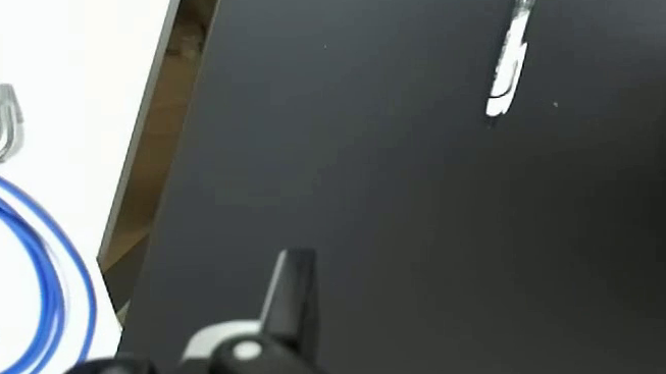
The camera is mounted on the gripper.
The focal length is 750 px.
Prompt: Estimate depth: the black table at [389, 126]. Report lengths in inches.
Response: 18.9 inches

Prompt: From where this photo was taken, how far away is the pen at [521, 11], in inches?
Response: 17.2 inches

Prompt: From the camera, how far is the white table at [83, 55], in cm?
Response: 52.3 centimeters

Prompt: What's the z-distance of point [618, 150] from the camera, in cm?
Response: 46.1 centimeters

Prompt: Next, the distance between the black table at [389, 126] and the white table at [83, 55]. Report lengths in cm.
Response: 21.6 centimeters

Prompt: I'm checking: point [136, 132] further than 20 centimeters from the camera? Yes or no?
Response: yes

